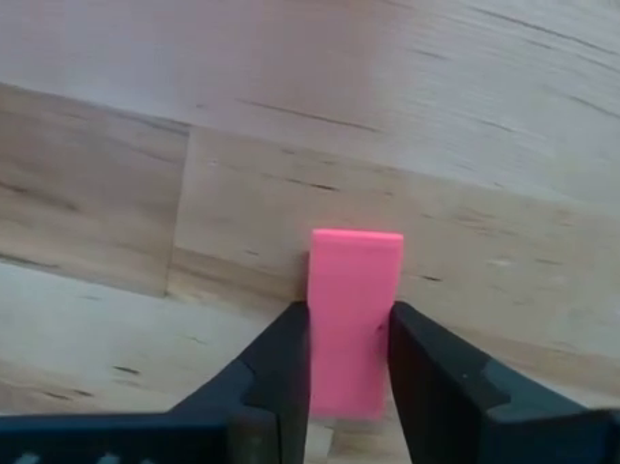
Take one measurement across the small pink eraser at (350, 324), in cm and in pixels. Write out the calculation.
Real size ≈ 1.6 cm
Endpoints: (311, 321), (387, 327)
Apparent size = √((387 − 311)² + (327 − 321)²) = 76 px
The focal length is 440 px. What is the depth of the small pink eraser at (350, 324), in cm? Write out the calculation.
Depth = focal length × real size / apparent size = 440 × 1.6 / 76 = 9.3 cm
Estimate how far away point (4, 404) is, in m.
0.103
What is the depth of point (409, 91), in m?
0.087
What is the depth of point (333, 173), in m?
0.091
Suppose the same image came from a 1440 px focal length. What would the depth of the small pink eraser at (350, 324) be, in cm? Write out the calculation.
Depth = focal length × real size / apparent size = 1440 × 1.6 / 76 = 30.3 cm
